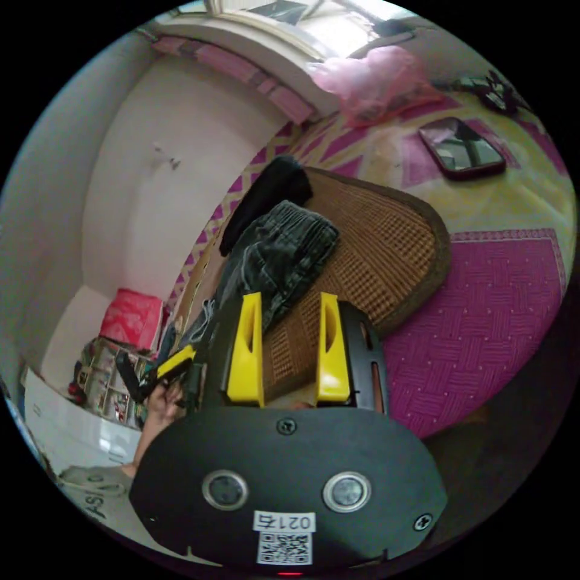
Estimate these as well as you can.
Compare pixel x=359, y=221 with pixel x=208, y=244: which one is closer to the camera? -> pixel x=359, y=221
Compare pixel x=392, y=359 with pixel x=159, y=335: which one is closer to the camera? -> pixel x=392, y=359
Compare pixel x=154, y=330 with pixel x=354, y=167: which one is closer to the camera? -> pixel x=354, y=167
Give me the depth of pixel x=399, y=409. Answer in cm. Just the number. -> 10.2
